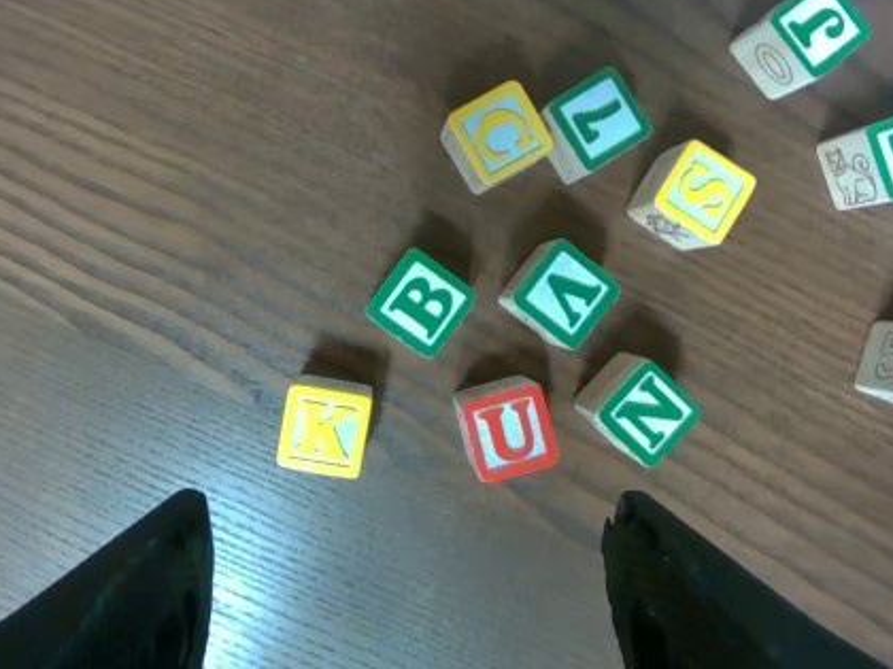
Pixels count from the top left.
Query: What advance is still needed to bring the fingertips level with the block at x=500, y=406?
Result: 134 mm.
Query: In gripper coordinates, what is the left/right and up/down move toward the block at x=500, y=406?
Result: Right by 35 mm, then down by 76 mm.
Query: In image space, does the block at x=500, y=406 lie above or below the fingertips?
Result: Above.
